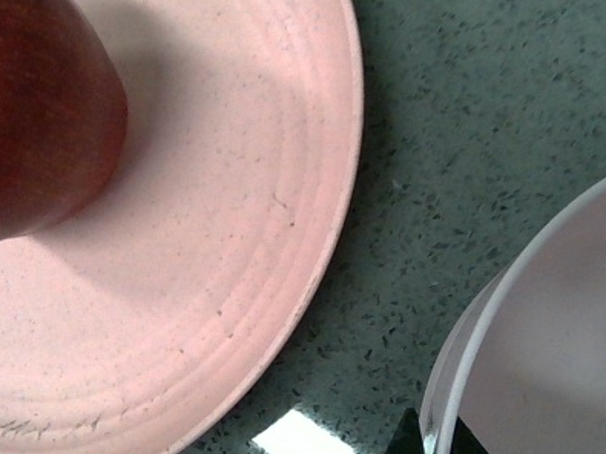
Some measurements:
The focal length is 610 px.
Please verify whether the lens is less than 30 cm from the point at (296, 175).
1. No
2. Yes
2
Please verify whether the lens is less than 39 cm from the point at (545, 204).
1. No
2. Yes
2
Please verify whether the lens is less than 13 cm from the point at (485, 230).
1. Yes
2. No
2
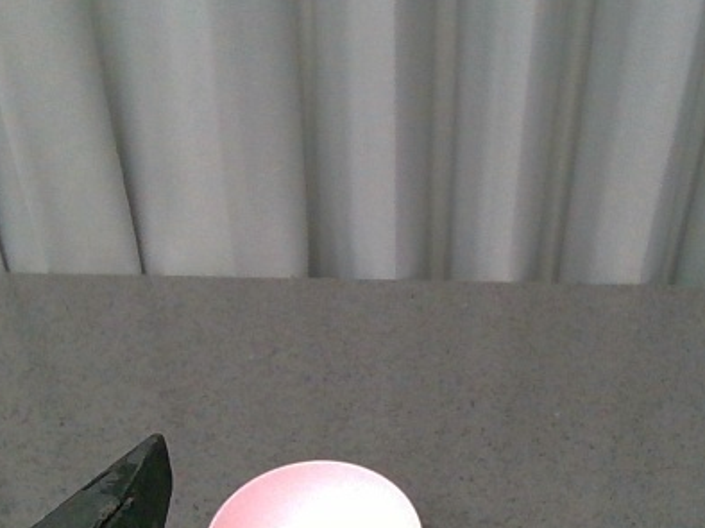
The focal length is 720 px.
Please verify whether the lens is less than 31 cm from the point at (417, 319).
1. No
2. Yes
1
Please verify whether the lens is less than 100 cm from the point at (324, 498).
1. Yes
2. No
1
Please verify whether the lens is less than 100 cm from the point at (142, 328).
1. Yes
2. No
1
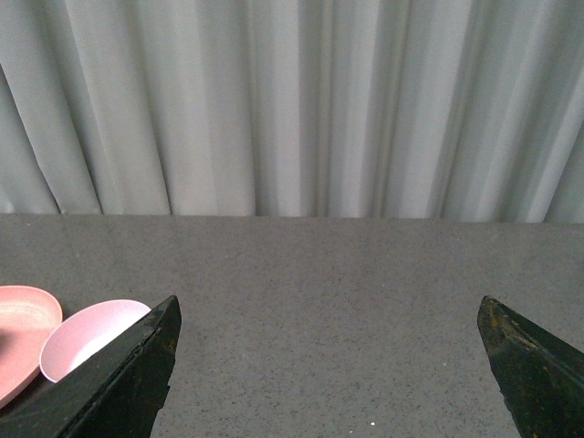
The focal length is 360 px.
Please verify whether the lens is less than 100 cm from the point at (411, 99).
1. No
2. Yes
2
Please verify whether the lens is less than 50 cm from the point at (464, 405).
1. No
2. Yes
2
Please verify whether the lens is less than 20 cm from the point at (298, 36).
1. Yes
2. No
2
